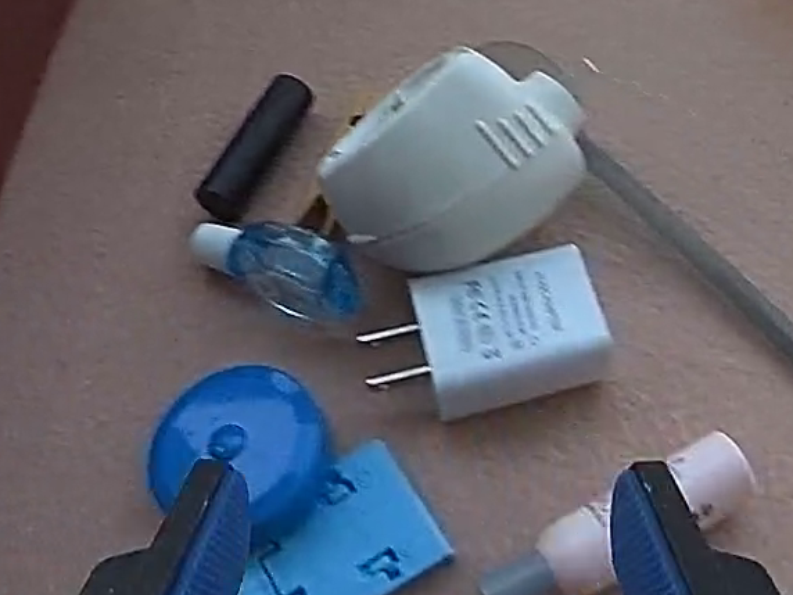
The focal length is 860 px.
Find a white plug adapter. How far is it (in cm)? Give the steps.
Position in the image: (510, 332)
Endpoints: (465, 269), (501, 407)
Size in the image = √((501 − 465)² + (407 − 269)²) = 143 px
Actual size ≈ 3.7 cm
Distance = focal length × actual size ÷ size in the image = 860 × 3.7 ÷ 143 = 22.3 cm
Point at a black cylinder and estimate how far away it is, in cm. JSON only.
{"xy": [272, 118], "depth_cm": 27.2}
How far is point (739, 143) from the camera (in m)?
0.270
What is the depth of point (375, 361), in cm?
24.0
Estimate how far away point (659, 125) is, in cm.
27.6
